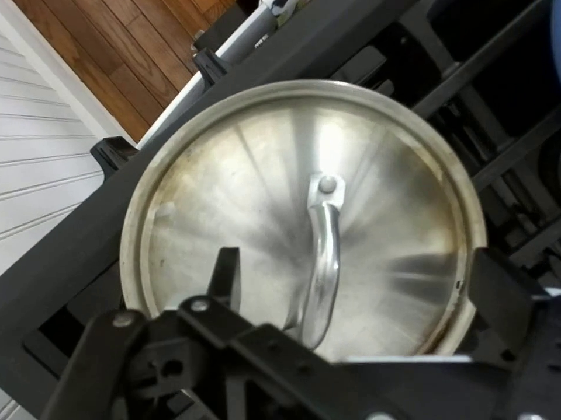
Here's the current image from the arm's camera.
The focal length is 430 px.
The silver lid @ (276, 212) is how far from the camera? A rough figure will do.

It's 22cm away.

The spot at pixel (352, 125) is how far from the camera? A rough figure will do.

It's 22cm away.

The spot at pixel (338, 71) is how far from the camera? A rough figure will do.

It's 23cm away.

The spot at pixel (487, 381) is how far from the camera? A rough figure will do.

It's 9cm away.

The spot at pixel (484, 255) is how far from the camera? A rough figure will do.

It's 15cm away.

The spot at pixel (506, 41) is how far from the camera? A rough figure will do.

It's 22cm away.

